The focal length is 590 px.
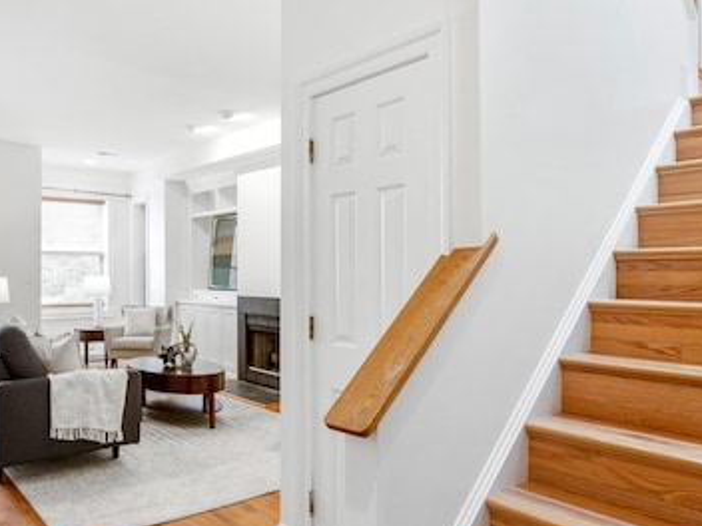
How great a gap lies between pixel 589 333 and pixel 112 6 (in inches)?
119

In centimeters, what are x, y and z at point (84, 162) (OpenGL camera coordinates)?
(-363, 136, -773)

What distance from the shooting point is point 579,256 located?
2297 millimetres

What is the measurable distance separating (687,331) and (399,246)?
99 centimetres

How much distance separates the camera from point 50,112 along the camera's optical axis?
17.7ft

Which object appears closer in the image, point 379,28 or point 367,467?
point 367,467

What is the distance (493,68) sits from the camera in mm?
1874

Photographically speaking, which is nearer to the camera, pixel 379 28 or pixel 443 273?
pixel 443 273

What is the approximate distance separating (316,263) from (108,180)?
695 centimetres

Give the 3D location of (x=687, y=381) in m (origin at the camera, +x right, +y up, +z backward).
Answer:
(1.00, -0.36, -1.87)

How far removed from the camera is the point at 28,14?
3.33 metres

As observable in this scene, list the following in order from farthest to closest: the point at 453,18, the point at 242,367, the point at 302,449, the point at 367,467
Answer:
the point at 242,367
the point at 302,449
the point at 453,18
the point at 367,467

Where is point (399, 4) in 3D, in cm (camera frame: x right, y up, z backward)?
(16, 91, -213)

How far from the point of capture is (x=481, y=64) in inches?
72.7

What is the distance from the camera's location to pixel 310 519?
2.36m

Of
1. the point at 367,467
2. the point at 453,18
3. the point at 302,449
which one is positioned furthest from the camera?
the point at 302,449

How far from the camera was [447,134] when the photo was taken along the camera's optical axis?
6.44 ft

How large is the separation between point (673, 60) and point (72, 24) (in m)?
3.31

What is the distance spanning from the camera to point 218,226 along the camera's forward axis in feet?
25.0

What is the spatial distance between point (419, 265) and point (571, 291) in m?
0.62

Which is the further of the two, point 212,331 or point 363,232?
point 212,331

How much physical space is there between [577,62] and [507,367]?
3.82ft

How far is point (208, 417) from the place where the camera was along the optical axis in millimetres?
4717
